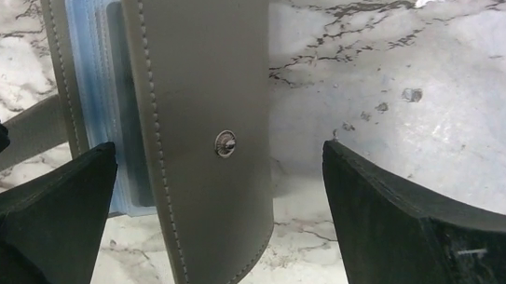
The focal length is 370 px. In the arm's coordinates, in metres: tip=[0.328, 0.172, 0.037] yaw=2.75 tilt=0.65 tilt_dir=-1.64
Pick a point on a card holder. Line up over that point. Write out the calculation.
Card holder: at (160, 62)
Spot straight below the gripper: (220, 151)
Gap right in the picture ≈ -0.005 m
Gap up in the picture ≈ 0.042 m
Picture right, in the arm's axes = (cos(yaw), sin(yaw)) = (cos(2.75), sin(2.75)) = (-0.924, 0.382)
Picture up, in the arm's axes = (-sin(yaw), cos(yaw)) = (-0.382, -0.924)
Move = gap right × picture right + gap up × picture up = -0.005 × (-0.924, 0.382) + 0.042 × (-0.382, -0.924) = (-0.011, -0.041) m
Target = tip + move = (0.328, 0.172) + (-0.011, -0.041) = (0.317, 0.131) m
Length of the move = √((-0.011)² + (-0.041)²) = 0.042 m
Lined up already (within 0.02 m)? 0.042 ≥ 0.02, so no
